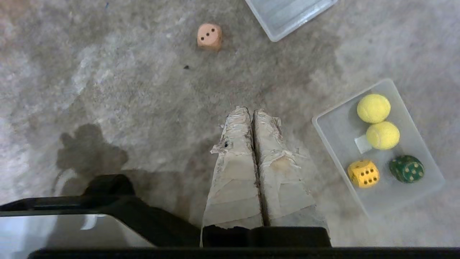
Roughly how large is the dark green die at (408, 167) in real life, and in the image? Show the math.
Real size ~ 6.1 cm
Edge pixels: (395, 177), (418, 160)
Apparent size = sqrt((418 - 395)**2 + (177 - 160)**2) = 29 px
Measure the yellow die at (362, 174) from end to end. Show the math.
Real size ~ 6.3 cm
Edge pixels: (350, 179), (377, 169)
Apparent size = sqrt((377 - 350)**2 + (179 - 169)**2) = 29 px
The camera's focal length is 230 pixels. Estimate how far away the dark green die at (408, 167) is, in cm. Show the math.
Depth = focal length * real size / apparent size = 230 * 6.1 / 29 = 48.4 cm
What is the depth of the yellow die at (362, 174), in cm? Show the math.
Depth = focal length * real size / apparent size = 230 * 6.3 / 29 = 50.0 cm
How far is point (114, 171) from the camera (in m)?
0.619
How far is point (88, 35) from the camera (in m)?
0.588
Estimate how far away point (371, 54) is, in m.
0.546
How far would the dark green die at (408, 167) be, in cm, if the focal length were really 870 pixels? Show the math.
Depth = focal length * real size / apparent size = 870 * 6.1 / 29 = 183.0 cm
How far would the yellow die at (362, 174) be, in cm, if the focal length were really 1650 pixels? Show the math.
Depth = focal length * real size / apparent size = 1650 * 6.3 / 29 = 358.4 cm
